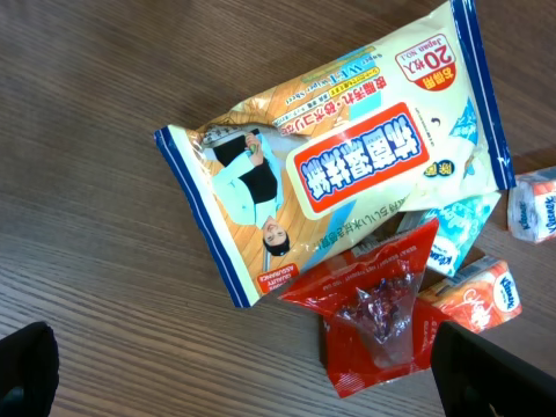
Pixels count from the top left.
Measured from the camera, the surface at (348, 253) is 10.1 inches away.
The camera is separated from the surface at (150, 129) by 9.8 inches.
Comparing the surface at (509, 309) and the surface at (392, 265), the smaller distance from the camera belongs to the surface at (392, 265).
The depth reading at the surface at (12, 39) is 8.6 inches.
